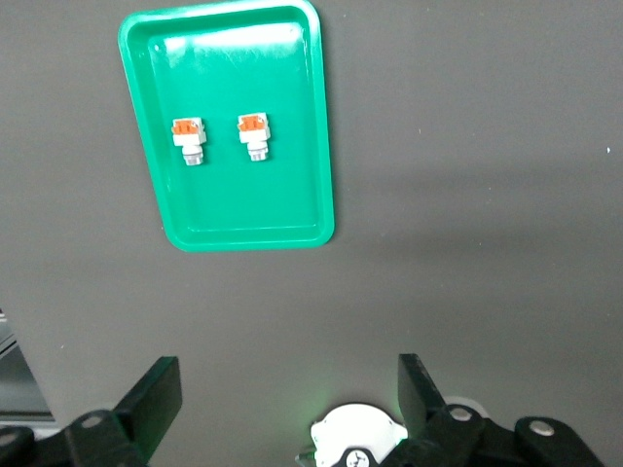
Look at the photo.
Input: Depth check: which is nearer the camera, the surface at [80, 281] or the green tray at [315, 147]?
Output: The closer one is the green tray at [315, 147].
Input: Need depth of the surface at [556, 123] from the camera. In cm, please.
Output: Close to 49.4 centimetres.
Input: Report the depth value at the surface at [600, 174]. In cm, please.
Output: Estimated at 51.3 centimetres.
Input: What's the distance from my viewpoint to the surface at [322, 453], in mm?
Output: The camera is 675 millimetres from the surface at [322, 453].
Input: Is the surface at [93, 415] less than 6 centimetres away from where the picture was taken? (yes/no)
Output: no
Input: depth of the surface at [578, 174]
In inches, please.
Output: 20.3 inches, roughly.
